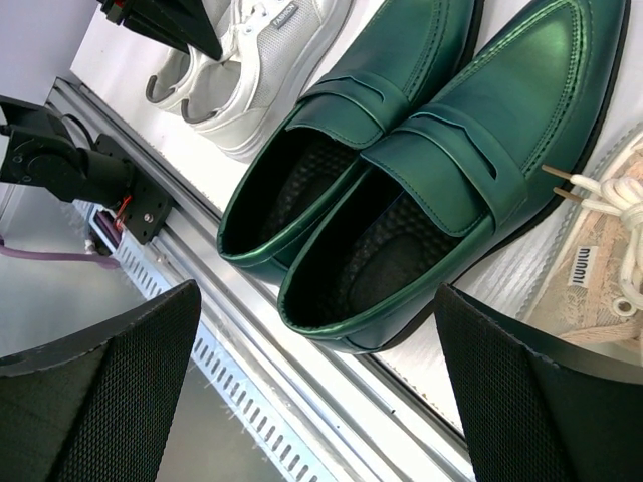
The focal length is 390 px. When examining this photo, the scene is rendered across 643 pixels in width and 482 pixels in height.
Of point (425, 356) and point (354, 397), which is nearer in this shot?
point (425, 356)

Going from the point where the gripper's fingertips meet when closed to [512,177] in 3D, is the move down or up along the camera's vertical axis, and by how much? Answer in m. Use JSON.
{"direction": "up", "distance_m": 0.054}

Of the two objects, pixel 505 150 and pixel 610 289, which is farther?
pixel 505 150

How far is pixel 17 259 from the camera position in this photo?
2.123ft

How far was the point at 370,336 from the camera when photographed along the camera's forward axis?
24.0 centimetres

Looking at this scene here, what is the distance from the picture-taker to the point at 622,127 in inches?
9.72

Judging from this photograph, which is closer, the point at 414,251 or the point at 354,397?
the point at 414,251

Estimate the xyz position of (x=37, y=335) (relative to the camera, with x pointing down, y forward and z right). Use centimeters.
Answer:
(14.3, 58.3, -42.7)

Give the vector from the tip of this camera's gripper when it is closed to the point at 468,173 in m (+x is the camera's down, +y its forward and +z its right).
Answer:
(-0.055, 0.067, 0.083)

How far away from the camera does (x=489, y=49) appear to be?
0.246m

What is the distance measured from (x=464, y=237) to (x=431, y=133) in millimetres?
63

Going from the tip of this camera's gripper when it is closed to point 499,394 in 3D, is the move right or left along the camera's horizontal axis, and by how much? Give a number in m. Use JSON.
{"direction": "right", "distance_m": 0.045}

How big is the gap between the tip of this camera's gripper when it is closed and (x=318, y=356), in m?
0.207

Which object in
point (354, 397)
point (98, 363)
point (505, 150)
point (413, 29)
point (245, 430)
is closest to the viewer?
point (98, 363)

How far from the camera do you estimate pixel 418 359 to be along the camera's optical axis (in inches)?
11.64

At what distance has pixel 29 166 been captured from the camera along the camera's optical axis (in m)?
0.384

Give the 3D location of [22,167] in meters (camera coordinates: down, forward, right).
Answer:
(-0.072, 0.383, -0.296)

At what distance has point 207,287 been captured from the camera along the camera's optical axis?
417mm

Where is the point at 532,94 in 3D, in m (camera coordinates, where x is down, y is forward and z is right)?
(-0.085, 0.226, 0.122)

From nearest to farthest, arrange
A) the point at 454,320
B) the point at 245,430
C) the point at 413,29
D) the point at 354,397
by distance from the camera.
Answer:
the point at 454,320 < the point at 413,29 < the point at 354,397 < the point at 245,430

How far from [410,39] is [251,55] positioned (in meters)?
0.133

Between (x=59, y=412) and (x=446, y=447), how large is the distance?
27.6 cm

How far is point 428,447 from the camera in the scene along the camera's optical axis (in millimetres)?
284

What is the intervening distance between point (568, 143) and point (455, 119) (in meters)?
0.069

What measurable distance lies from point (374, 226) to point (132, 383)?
216 millimetres

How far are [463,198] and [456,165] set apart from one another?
1.9 cm

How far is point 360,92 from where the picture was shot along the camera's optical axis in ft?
0.840
